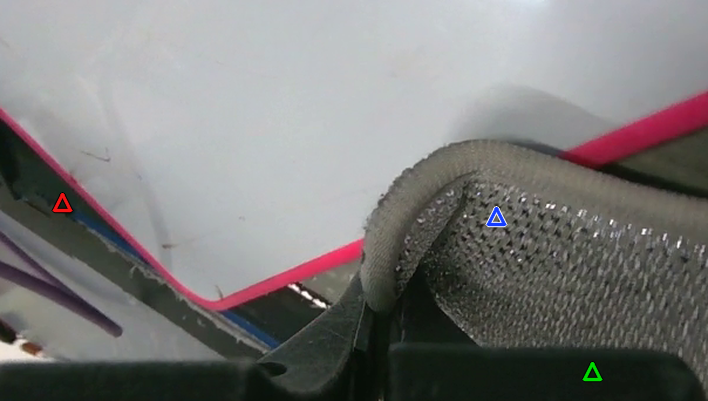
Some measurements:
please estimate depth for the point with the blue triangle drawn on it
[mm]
120mm
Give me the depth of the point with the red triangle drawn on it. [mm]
298mm
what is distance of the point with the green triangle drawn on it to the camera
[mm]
31mm
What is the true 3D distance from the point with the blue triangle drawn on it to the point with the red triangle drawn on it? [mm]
262mm
